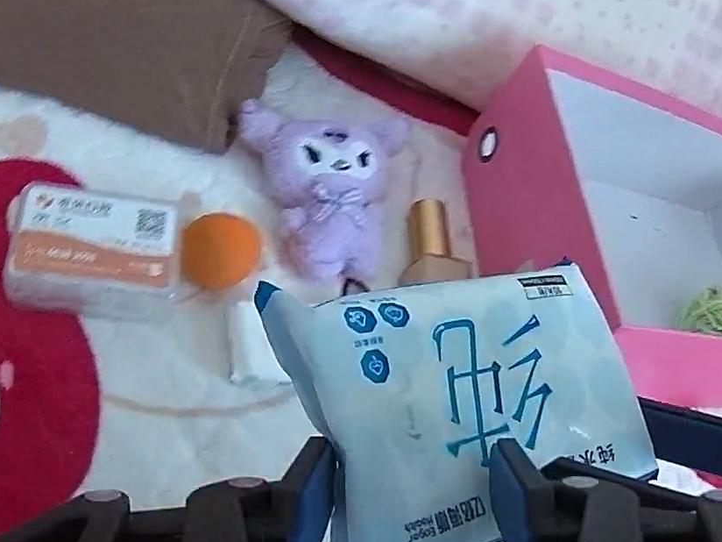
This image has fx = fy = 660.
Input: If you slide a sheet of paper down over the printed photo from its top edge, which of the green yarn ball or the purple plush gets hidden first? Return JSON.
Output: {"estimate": "the purple plush"}
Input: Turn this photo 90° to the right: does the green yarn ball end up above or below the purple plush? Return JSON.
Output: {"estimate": "below"}
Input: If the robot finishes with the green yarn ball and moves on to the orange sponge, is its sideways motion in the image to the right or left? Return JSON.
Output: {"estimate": "left"}
